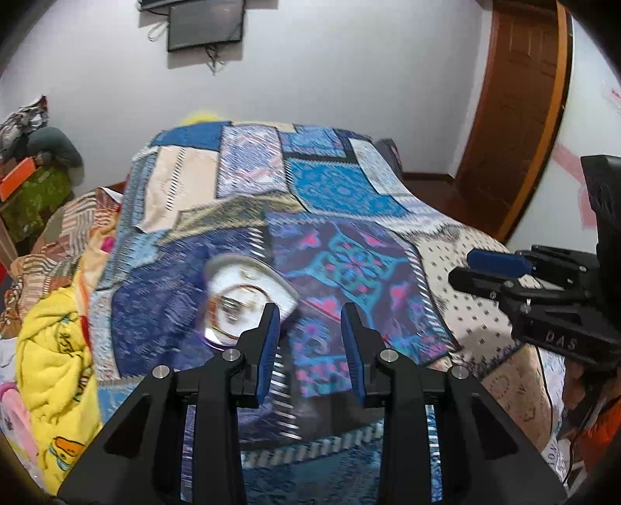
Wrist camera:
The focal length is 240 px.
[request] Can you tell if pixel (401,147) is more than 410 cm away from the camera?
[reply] no
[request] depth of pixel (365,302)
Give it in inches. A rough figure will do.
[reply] 10 in from the camera.
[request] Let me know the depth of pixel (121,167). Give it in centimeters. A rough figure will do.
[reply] It's 108 cm away.
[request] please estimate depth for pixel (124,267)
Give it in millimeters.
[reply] The camera is 263 mm from pixel (124,267).
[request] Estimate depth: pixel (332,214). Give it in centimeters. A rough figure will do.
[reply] 41 cm or so.
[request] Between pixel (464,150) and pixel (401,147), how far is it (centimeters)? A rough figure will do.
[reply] 69 cm or so.
